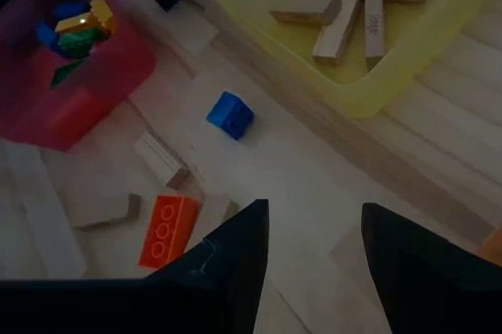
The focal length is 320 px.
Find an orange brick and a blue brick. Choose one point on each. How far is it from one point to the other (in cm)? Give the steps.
Orange brick: at (167, 232), depth ≈ 27.5 cm
Blue brick: at (228, 113), depth ≈ 28.6 cm
Gap across the image ≈ 11.5 cm
Depth gap = 28.6 - 27.5 = 1.1 cm
Straight-line distance = sqrt(gap across the image^2 + depth gap^2) = sqrt(11.5^2 + 1.1^2) = 11.6 cm
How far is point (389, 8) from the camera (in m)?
0.302
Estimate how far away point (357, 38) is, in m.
0.302
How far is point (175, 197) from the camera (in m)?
0.285
